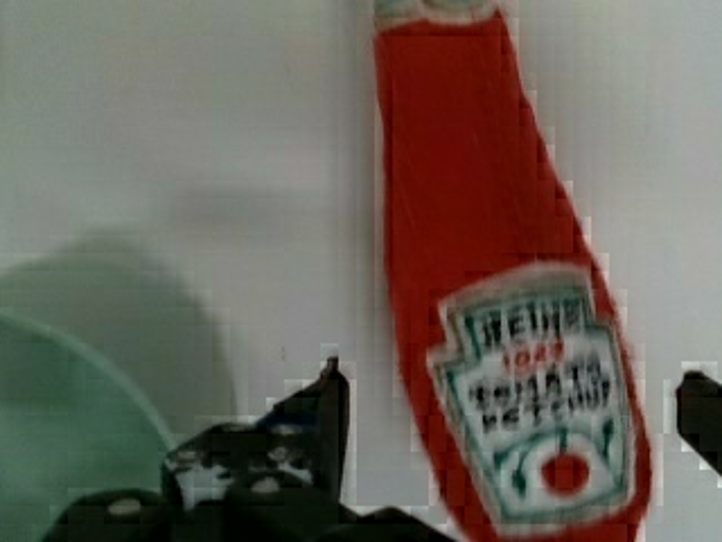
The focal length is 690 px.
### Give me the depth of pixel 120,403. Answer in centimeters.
approx. 24.7 cm

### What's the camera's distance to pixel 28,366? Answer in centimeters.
approx. 25.0 cm

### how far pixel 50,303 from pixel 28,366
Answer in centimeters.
approx. 2.3 cm

